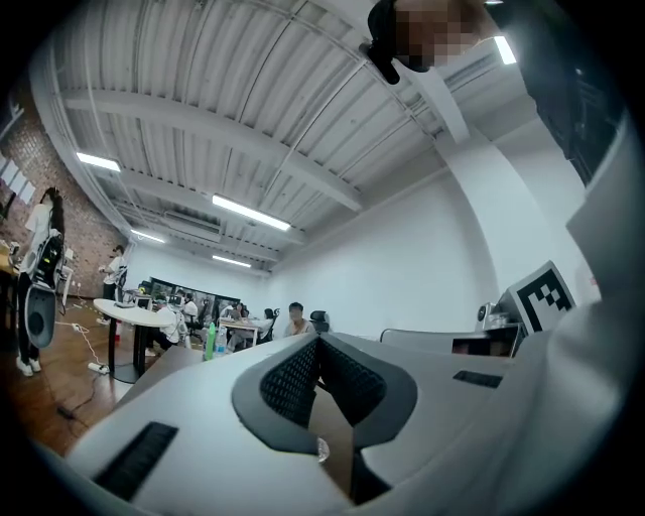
**Question:** Estimate how far from the lens the surface at (340,129) is. Answer in feet. Leave out the unit.
**Answer:** 4.8

**Question:** Estimate how far from the lens the surface at (317,158) is. Answer in feet. Leave out the unit.
**Answer:** 6.1

**Question:** Estimate how far from the lens the surface at (267,285) is. Answer in feet. Leave out the unit.
**Answer:** 16.9

